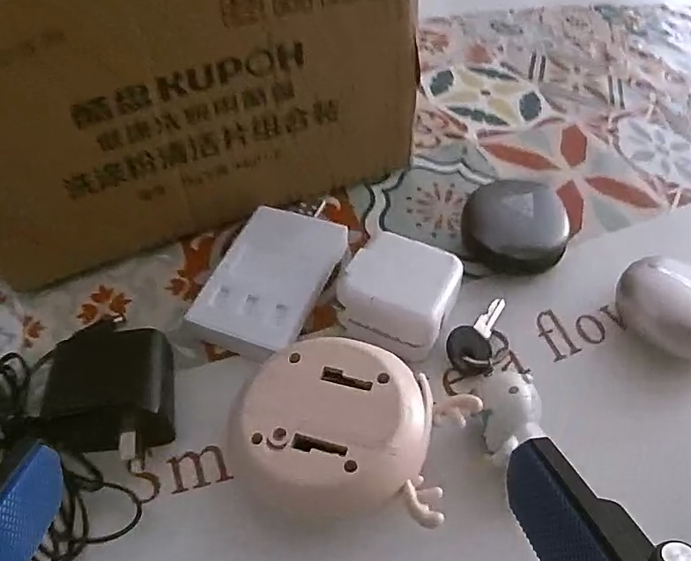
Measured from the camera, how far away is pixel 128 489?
0.184m

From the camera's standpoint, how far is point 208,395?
0.218 meters

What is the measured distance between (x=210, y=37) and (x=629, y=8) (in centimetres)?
54.3

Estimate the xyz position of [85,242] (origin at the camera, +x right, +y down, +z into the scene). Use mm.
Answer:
(-129, -19, 248)

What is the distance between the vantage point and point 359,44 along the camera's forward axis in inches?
9.12

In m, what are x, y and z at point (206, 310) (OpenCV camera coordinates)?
(-0.059, 0.013, 0.227)

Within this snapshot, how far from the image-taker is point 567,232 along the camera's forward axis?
24.7 cm

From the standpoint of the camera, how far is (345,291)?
0.716 feet

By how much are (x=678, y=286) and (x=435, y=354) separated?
118 mm

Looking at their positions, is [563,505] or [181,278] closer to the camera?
[563,505]

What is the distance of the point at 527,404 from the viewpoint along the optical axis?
0.186 metres

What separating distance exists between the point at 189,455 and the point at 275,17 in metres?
0.183

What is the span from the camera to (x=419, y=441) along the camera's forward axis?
0.561ft

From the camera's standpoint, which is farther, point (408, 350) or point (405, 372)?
point (408, 350)

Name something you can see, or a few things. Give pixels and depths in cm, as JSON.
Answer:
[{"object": "pink round gadget", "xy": [334, 428], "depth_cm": 17.1}, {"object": "cardboard box", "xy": [167, 86], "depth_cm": 21.0}]

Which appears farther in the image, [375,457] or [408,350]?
[408,350]

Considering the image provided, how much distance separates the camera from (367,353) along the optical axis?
0.188m

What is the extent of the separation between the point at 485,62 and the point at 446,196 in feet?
0.582
